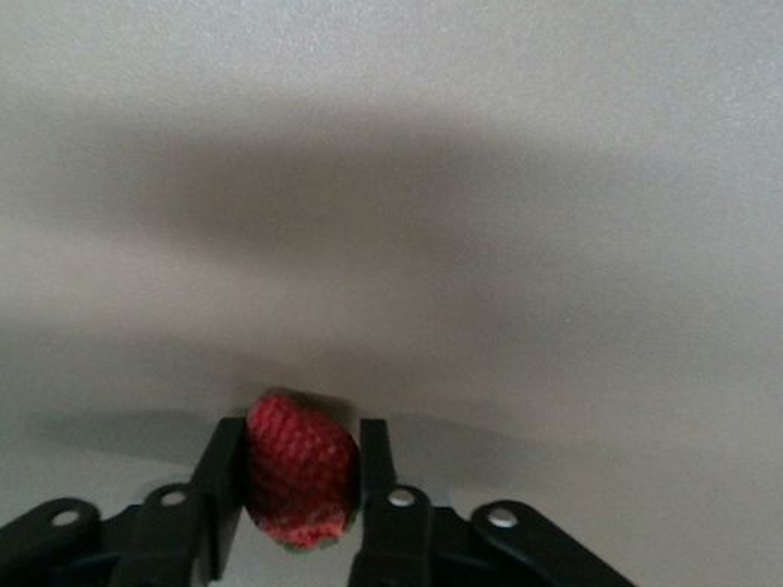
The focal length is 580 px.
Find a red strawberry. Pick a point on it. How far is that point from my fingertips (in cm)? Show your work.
Where the fingertips would meet: pixel (300, 453), depth ≈ 16.4 cm
Red strawberry: pixel (304, 455), depth ≈ 14.0 cm
Ahead = object depth - fingertip depth = 14.0 - 16.4 = -2.4 cm
Right of the fingertips ≈ 0.2 cm
Down from the fingertips ≈ -0.8 cm
Straight-line distance = sqrt(ahead^2 + right^2 + down^2) = sqrt((-2.4)^2 + 0.2^2 + (-0.8)^2) = 2.5 cm
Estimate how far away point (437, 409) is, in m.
0.161
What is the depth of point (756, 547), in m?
0.180
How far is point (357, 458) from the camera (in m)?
0.147
